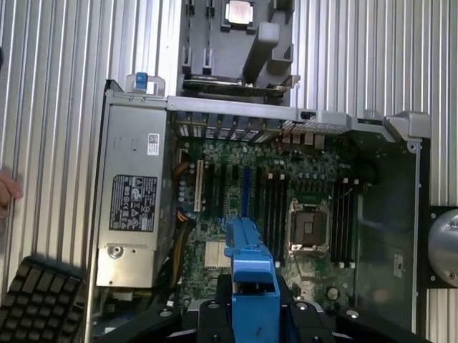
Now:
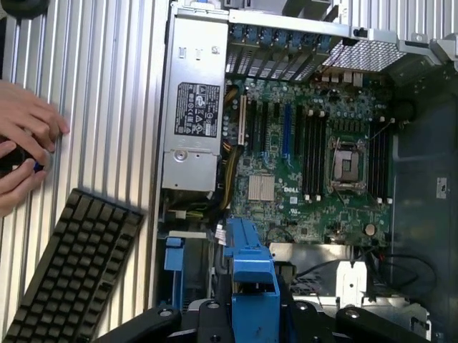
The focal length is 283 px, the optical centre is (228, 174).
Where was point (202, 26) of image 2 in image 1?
[139, 114]
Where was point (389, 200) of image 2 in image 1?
[352, 264]
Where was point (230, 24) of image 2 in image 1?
[168, 111]
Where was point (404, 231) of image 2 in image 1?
[368, 295]
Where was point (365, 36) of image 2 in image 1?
[313, 117]
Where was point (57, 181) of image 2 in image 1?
[10, 247]
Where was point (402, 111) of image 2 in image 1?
[366, 174]
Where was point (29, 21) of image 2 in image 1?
out of view
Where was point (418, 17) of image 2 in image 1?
[387, 68]
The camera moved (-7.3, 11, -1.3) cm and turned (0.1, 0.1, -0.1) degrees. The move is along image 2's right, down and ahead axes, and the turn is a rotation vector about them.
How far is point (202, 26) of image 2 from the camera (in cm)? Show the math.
Same point in image 1: (139, 114)
Lens distortion: small
With the camera's turn undone = (139, 114) rotated by (-0.1, -0.1, 0.1) degrees = (139, 114)
Shift in y = 114 - 26 = 88 px
Pixels from centre = 114 - 174 = -60 px
Depth = (focal length * move down - pixels from centre * move ahead) / shift = (283 * 11 - (-60) * (-1.3)) / 88 = (3113 - 78) / 88 = 3035 / 88 = 34.5 cm
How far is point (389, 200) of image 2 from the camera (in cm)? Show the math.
Same point in image 1: (352, 264)
Lens distortion: small
With the camera's turn undone = (352, 264) rotated by (-0.1, -0.1, 0.1) degrees = (351, 265)
Shift in y = 265 - 200 = 65 px
Pixels from centre = 265 - 174 = 91 px
Depth = (focal length * move down - pixels from centre * move ahead) / shift = (283 * 11 - 91 * (-1.3)) / 65 = (3113 - (-118.3)) / 65 = 3231.3 / 65 = 49.7 cm
